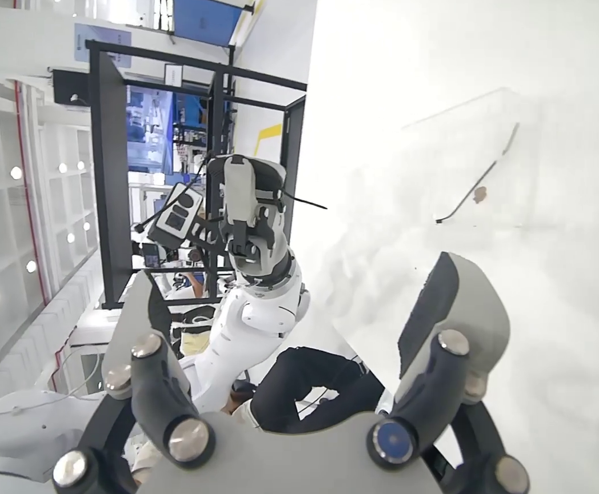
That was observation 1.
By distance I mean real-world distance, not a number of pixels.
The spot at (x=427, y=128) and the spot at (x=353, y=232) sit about 176mm from each other.
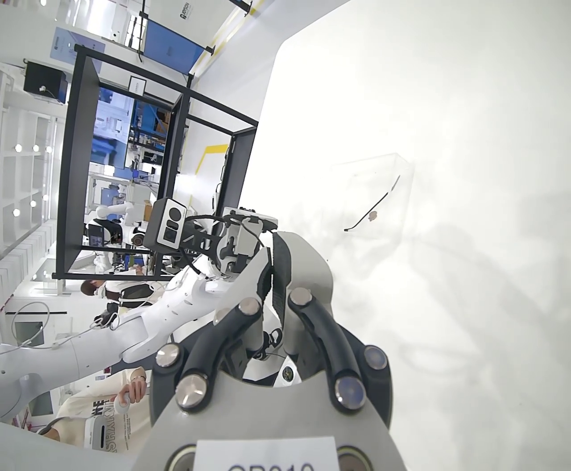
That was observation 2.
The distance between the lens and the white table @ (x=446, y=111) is 227mm.
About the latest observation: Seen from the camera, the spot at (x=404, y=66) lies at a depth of 273mm.
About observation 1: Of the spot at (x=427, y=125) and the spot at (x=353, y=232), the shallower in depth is the spot at (x=427, y=125).
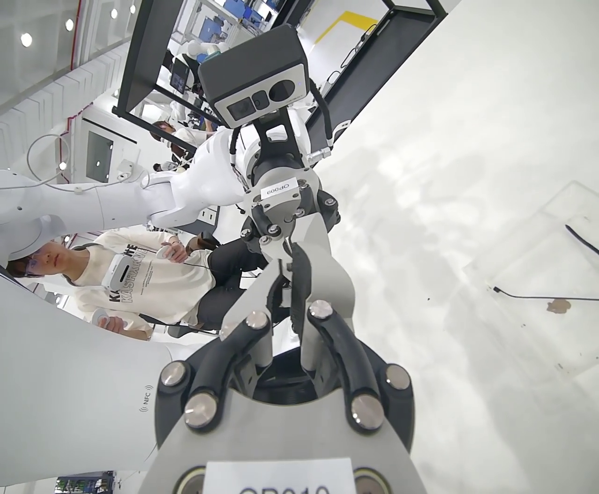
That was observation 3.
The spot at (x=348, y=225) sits 350mm from the camera.
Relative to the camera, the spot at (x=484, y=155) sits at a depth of 218mm.
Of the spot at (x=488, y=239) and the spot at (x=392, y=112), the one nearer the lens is the spot at (x=488, y=239).
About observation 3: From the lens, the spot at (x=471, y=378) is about 179mm away.
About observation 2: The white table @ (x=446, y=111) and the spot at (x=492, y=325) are 226mm apart.
